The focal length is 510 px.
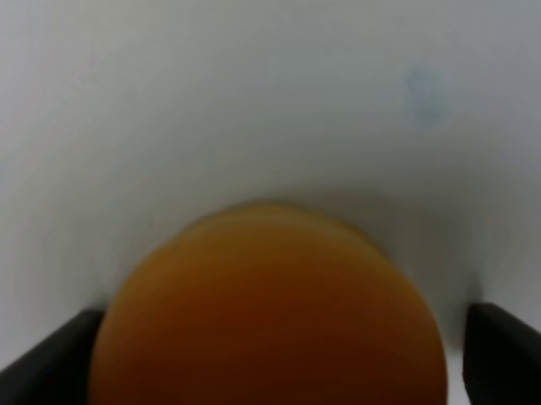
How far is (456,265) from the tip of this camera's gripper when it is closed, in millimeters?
43

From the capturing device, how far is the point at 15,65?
97 millimetres

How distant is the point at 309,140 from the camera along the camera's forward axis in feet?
0.351

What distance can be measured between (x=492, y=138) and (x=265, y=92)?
0.050 m

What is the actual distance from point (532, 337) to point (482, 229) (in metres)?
0.029

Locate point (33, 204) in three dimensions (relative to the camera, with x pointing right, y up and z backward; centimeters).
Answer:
(-5.0, 0.0, -10.9)

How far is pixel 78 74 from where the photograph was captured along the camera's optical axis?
0.324 ft

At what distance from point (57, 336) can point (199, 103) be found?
5.4cm

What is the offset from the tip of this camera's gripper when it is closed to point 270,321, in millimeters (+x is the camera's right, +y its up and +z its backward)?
(-4, 11, 31)

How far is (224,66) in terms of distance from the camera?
0.100 m

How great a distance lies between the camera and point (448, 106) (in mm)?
106

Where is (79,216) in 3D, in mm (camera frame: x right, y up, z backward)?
(-41, -2, -111)

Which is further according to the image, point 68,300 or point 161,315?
point 68,300

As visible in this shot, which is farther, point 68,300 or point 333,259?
point 68,300

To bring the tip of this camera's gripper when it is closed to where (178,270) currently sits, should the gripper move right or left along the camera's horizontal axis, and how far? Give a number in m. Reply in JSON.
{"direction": "left", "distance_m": 0.022}

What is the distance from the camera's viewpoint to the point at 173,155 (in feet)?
0.350

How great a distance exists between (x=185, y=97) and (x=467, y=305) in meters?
0.085

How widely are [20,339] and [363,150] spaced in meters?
0.092

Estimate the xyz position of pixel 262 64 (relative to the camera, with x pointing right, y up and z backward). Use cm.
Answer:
(-0.1, 2.8, -10.0)

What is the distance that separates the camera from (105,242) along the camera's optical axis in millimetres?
114

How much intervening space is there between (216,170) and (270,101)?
0.019 metres

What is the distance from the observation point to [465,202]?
0.115 m

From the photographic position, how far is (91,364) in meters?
0.103

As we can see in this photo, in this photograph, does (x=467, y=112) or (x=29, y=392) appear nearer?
(x=29, y=392)
